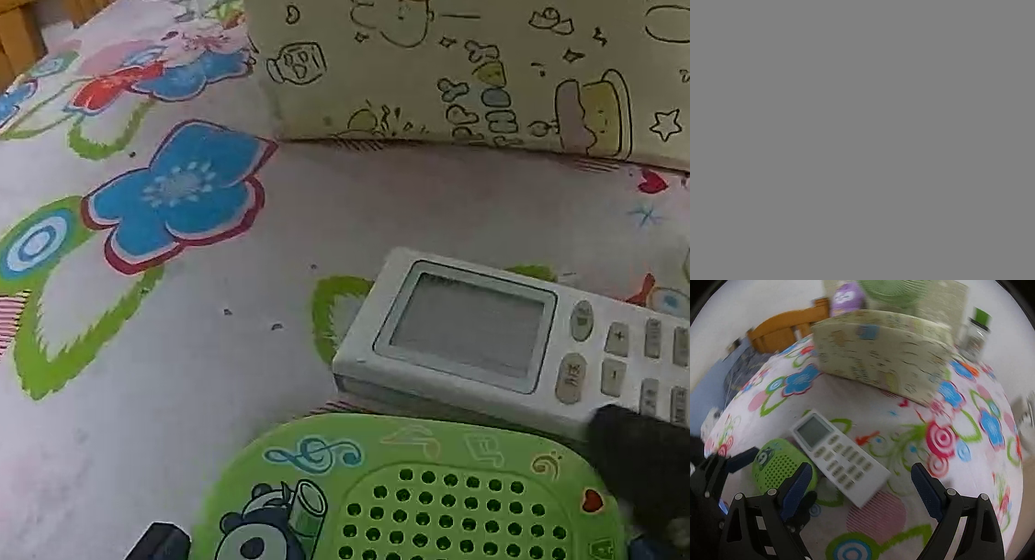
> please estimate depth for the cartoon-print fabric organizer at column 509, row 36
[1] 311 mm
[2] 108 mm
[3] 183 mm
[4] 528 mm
3
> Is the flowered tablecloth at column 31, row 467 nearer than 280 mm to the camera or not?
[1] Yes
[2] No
1
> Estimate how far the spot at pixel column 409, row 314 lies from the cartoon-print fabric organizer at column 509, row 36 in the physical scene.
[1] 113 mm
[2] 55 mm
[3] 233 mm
1
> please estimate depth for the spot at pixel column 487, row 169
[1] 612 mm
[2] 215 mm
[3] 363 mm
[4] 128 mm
2
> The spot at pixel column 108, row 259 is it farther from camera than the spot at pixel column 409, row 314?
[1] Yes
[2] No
1
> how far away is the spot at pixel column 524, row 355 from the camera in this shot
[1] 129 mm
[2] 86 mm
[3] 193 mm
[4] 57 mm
1
